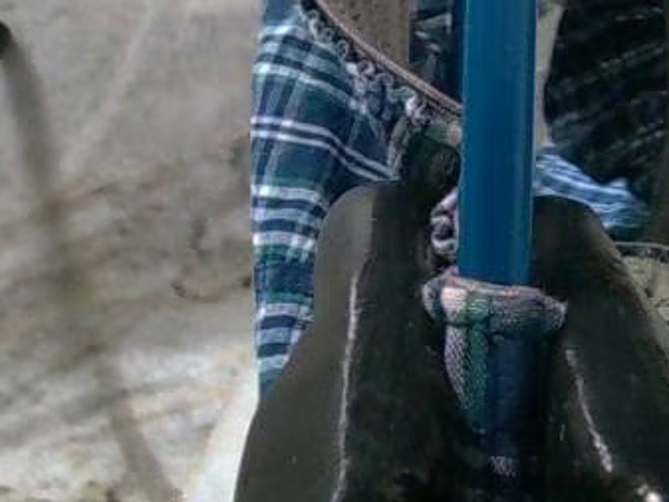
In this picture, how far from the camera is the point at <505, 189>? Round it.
Approx. 7 centimeters

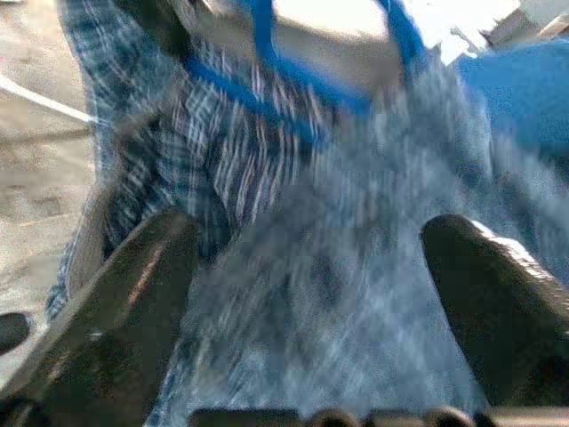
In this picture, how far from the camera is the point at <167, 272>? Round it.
Approx. 8 centimeters

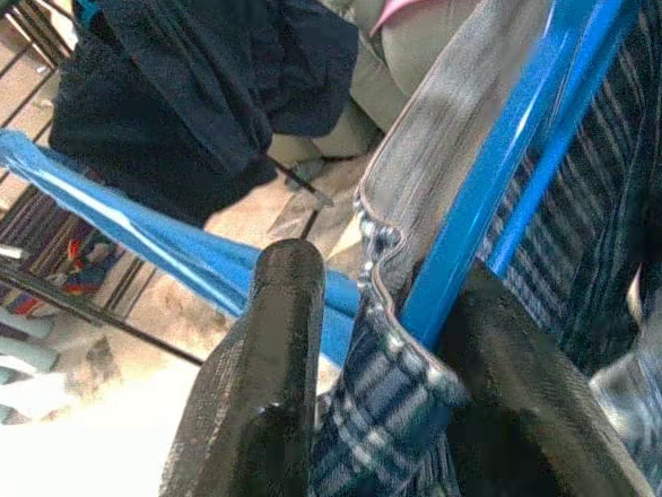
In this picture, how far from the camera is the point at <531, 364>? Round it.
Approx. 6 centimeters

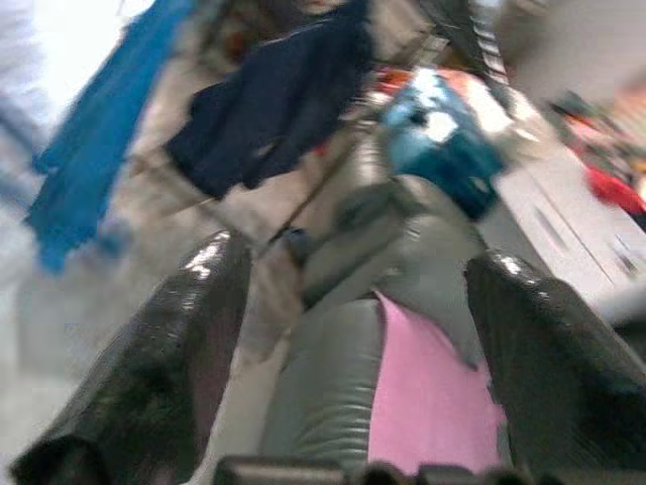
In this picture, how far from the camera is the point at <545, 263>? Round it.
Approx. 90 centimeters

